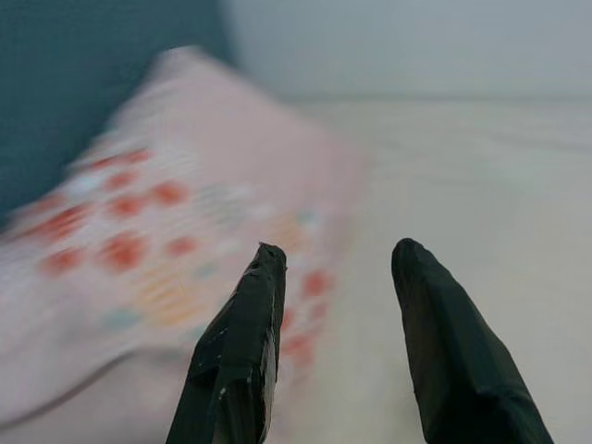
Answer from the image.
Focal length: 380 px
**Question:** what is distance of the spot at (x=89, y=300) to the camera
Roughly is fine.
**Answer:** 0.31 metres

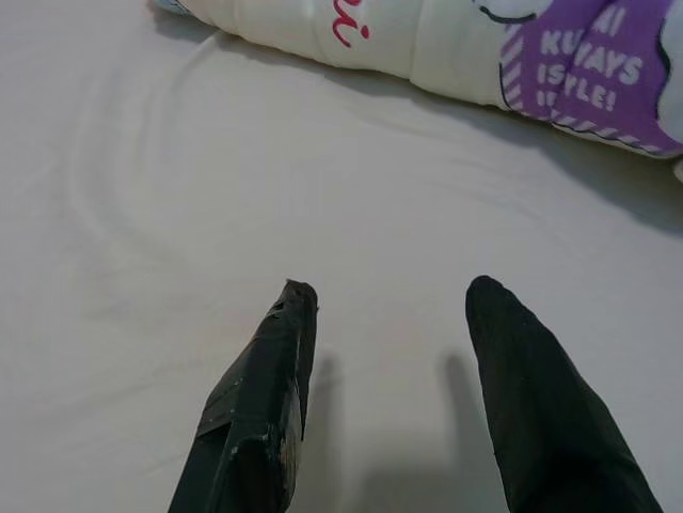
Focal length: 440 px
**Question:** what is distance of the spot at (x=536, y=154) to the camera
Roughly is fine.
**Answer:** 0.23 metres

